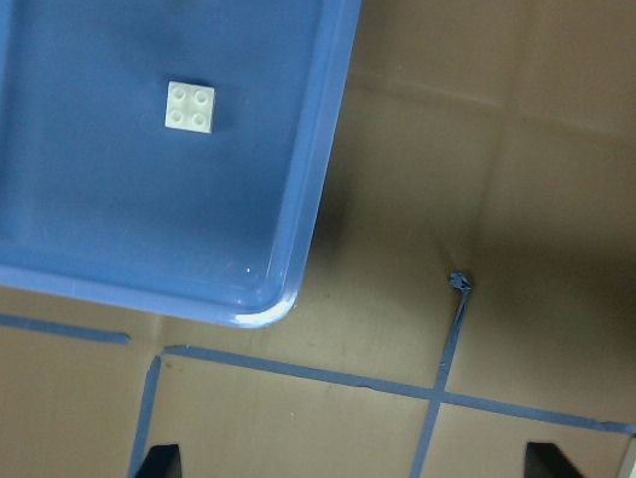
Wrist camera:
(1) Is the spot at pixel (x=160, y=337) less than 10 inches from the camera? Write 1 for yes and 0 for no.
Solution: 0
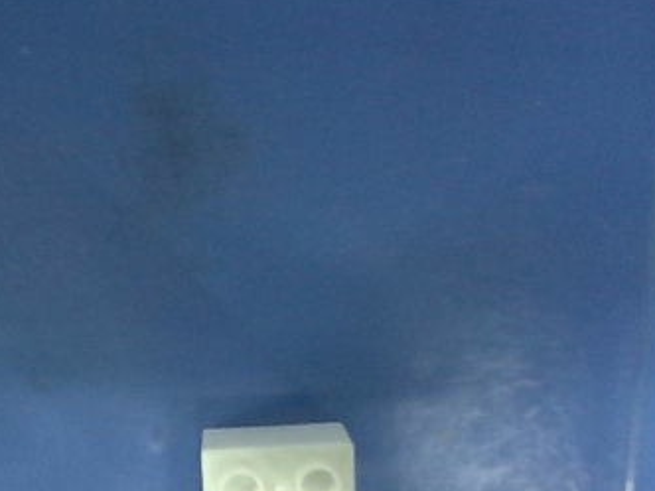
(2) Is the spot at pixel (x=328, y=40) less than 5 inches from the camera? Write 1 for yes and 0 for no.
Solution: 0
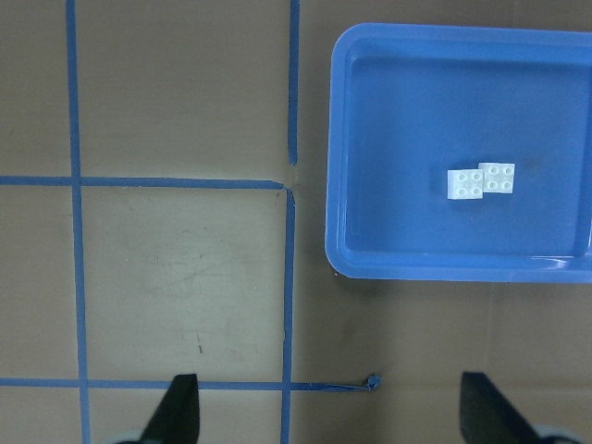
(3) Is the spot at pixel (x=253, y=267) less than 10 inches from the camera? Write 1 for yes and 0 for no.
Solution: 0
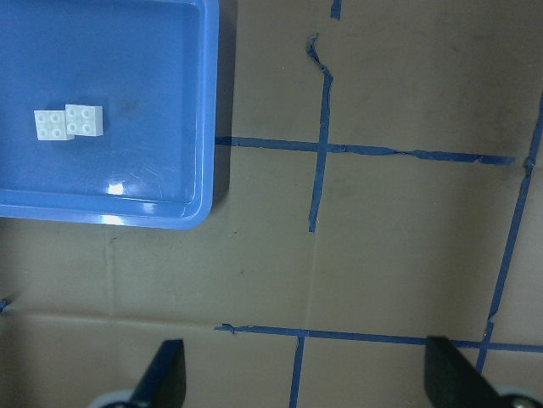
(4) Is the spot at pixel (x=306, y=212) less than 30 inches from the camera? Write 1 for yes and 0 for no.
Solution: 1
